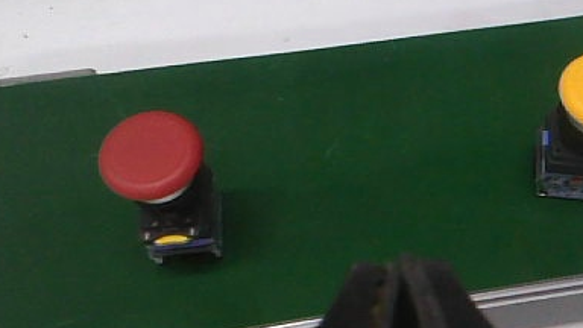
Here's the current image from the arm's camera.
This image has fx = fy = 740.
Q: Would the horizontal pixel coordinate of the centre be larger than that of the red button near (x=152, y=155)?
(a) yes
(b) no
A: a
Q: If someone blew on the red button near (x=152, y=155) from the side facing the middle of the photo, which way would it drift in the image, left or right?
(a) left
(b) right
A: a
